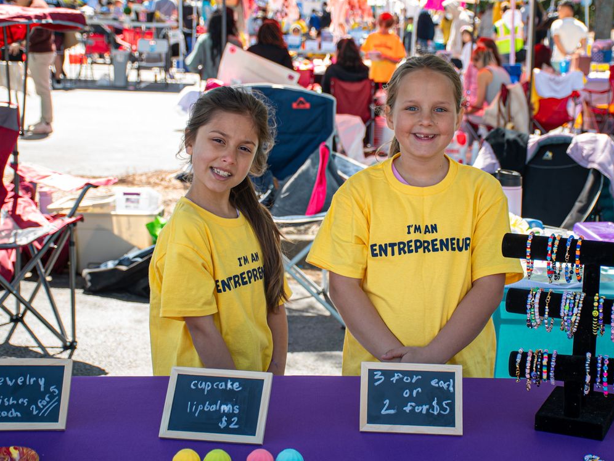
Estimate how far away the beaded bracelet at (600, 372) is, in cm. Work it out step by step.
Edge pixels: (604, 356), (604, 394)
Real size ≈ 7.7 cm
Apparent size = 394 - 356 = 38 px
Focal length ≈ 770 px
Distance from the camera = focal length · real size / apparent size = 770 · 7.7 / 38 = 156.0 cm
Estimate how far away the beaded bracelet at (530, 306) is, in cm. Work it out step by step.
Edge pixels: (530, 290), (530, 328)
Real size ≈ 7.7 cm
Apparent size = 328 - 290 = 38 px
Distance from the camera = focal length · real size / apparent size = 770 · 7.7 / 38 = 156.0 cm
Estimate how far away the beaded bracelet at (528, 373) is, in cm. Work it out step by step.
Edge pixels: (529, 350), (527, 390)
Real size ≈ 8.0 cm
Apparent size = √((529 - 527)² + (390 - 350)²) = 40 px
Distance from the camera = focal length · real size / apparent size = 770 · 8.0 / 40 = 154.0 cm
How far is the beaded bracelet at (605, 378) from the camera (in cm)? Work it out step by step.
Edge pixels: (605, 355), (605, 395)
Real size ≈ 7.9 cm
Apparent size = 395 - 355 = 40 px
Distance from the camera = focal length · real size / apparent size = 770 · 7.9 / 40 = 152.1 cm
